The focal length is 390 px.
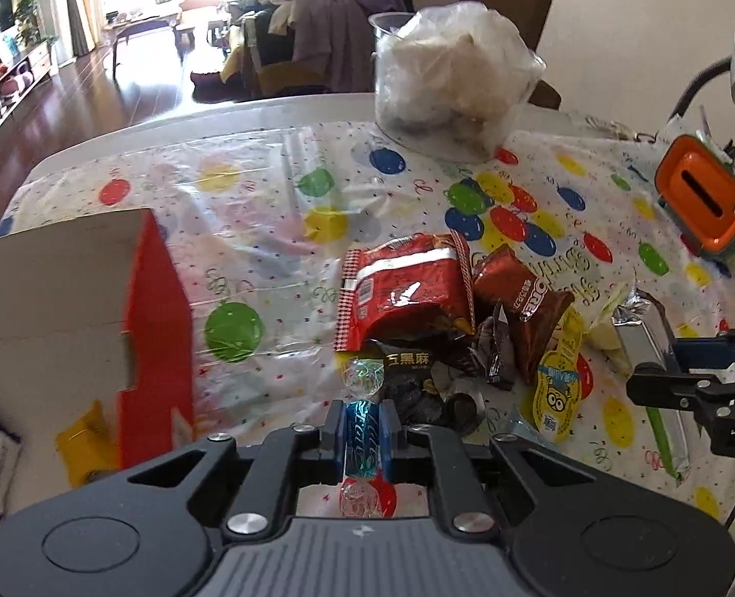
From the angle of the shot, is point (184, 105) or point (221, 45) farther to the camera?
point (221, 45)

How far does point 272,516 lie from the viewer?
2.33 inches

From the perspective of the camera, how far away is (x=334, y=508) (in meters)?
0.211

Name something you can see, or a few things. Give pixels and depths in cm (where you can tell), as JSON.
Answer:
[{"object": "blue foil twist wrapper", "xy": [363, 438]}, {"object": "open red cardboard box", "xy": [155, 335], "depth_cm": 18.3}, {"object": "brown packet", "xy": [520, 304], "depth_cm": 26.8}, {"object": "yellow cartoon-printed sachet", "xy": [559, 392], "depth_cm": 26.3}, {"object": "yellow packet", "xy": [85, 448], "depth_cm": 18.2}, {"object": "large red bag", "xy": [407, 294], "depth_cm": 26.6}]

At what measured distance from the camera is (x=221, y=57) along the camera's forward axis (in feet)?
7.307

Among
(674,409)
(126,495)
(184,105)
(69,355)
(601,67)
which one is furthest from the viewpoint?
(184,105)

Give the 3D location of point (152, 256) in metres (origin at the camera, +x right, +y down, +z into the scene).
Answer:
(-0.121, -0.025, 0.193)

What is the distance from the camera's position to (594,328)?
0.298 m

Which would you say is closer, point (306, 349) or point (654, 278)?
point (306, 349)

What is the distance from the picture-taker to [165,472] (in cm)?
7.2

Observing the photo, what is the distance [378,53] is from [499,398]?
0.414m

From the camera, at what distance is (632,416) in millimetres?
270

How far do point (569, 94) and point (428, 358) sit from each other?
1.154m

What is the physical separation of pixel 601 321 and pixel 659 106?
0.831 meters

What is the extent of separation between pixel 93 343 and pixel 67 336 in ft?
0.102

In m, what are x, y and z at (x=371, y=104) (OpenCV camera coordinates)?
(0.006, -0.292, 0.529)

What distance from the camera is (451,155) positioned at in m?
0.459

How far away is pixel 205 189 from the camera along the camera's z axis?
372 millimetres
